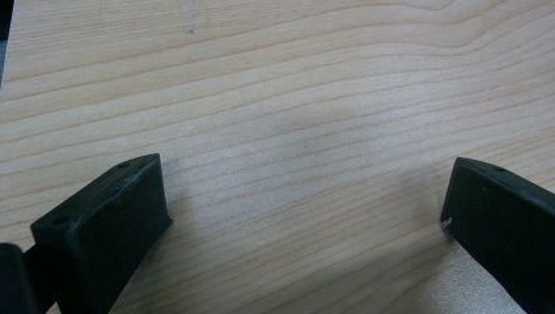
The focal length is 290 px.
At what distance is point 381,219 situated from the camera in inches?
4.93

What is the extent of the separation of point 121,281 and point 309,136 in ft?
0.314

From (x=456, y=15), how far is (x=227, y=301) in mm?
202

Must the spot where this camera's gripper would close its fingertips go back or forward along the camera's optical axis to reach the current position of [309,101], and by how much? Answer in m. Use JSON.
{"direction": "forward", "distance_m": 0.031}

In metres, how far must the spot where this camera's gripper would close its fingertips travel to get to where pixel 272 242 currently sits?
0.031

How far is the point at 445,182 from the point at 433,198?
0.036ft

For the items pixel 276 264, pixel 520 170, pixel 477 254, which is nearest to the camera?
pixel 477 254

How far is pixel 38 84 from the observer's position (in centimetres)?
14.1

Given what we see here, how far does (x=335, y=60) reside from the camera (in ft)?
0.507

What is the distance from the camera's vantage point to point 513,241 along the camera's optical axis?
7.3 centimetres

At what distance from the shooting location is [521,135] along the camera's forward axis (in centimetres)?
14.4

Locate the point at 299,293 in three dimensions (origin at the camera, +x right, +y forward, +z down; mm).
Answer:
(9, 113, 55)

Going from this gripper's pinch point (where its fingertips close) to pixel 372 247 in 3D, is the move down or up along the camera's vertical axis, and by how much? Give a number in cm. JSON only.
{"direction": "down", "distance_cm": 3.1}

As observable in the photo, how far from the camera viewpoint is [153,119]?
0.449 ft

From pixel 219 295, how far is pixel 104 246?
0.061 metres

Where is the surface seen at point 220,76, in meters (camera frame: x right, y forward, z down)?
(-0.030, 0.147, -0.042)

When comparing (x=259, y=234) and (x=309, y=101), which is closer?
(x=259, y=234)

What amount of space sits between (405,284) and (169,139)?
12.1cm

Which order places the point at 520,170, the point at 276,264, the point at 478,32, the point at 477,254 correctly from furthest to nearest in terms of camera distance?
1. the point at 478,32
2. the point at 520,170
3. the point at 276,264
4. the point at 477,254

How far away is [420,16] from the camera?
0.556 ft

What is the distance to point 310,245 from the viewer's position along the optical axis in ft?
0.394

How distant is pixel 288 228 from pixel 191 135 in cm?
6.3

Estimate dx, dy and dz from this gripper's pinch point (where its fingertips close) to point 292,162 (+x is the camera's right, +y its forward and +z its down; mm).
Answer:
(-3, 19, -5)

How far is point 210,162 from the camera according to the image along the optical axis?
131 millimetres

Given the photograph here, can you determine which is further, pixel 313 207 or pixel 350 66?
pixel 350 66

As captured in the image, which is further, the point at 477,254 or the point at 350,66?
the point at 350,66

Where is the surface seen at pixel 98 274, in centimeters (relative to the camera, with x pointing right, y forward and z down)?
(-4.0, 6.2, 2.6)
